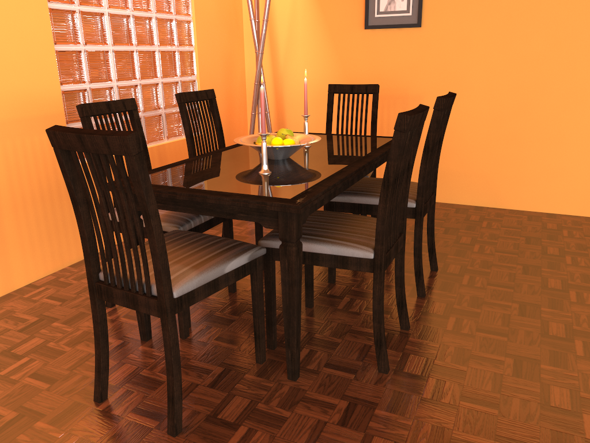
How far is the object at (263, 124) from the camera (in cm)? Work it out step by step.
Endpoints: (264, 87), (263, 175)
True size ~ 28.8 cm
Apparent size = sqrt((264 - 263)**2 + (175 - 87)**2) = 88 px
Focal length ~ 510 px
Depth = focal length * true size / apparent size = 510 * 28.8 / 88 = 166.9 cm
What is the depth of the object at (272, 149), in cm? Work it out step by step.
Endpoints: (234, 140), (320, 139)
True size ~ 33.5 cm
Apparent size = sqrt((320 - 234)**2 + (140 - 139)**2) = 86 px
Depth = focal length * true size / apparent size = 510 * 33.5 / 86 = 198.7 cm
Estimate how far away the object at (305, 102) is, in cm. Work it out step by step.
Endpoints: (305, 69), (305, 134)
True size ~ 28.1 cm
Apparent size = 134 - 69 = 65 px
Depth = focal length * true size / apparent size = 510 * 28.1 / 65 = 220.5 cm
